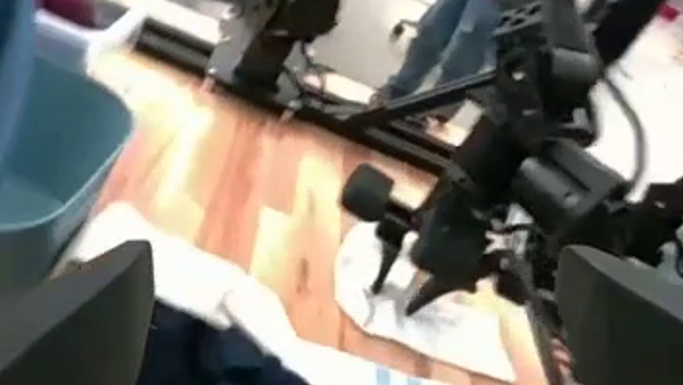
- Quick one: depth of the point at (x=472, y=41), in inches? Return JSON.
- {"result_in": 101.2}
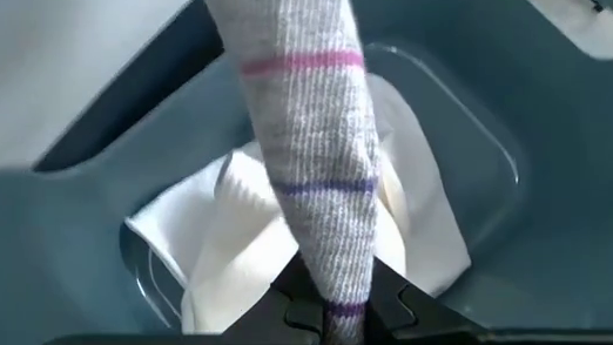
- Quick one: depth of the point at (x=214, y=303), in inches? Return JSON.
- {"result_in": 6.9}
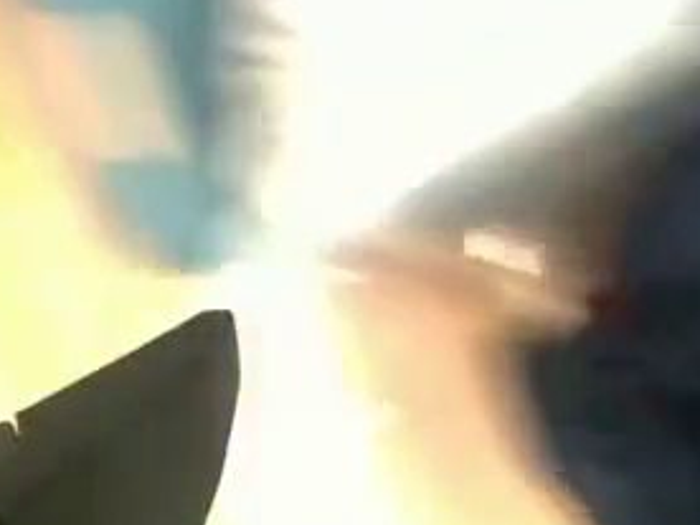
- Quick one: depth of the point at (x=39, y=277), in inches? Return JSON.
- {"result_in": 14.5}
